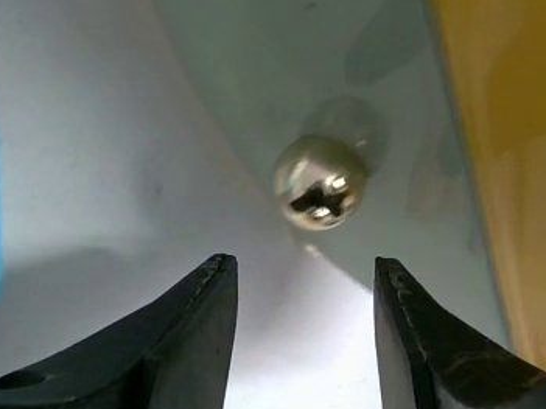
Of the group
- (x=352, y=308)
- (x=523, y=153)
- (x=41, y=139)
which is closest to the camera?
(x=523, y=153)

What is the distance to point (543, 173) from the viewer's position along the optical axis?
0.108 m

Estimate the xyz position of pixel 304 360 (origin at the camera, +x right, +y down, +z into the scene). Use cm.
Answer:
(1.4, 7.1, 27.8)

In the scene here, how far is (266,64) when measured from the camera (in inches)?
4.77

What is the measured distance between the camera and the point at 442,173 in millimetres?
123

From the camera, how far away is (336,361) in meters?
0.302

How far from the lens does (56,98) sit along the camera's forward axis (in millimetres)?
157

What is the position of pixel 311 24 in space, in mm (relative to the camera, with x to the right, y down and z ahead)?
(7, -32, 108)

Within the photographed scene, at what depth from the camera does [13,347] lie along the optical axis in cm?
16.2

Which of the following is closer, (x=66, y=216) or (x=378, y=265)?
(x=378, y=265)

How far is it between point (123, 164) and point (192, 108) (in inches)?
1.20

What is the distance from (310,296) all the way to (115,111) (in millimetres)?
133

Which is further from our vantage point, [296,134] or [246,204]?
[246,204]

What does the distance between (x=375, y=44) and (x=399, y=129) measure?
2.1cm

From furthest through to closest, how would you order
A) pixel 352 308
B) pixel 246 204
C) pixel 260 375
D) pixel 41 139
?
1. pixel 352 308
2. pixel 260 375
3. pixel 246 204
4. pixel 41 139

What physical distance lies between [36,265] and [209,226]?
0.206ft

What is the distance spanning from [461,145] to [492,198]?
1.5 centimetres

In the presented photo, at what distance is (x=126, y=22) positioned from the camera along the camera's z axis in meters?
0.169

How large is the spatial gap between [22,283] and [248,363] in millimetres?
108

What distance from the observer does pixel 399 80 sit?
0.109 metres

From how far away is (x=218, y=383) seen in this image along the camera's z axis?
4.86 inches

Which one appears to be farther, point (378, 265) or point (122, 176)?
point (122, 176)

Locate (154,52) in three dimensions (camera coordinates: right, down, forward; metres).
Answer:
(-0.034, -0.044, 0.178)
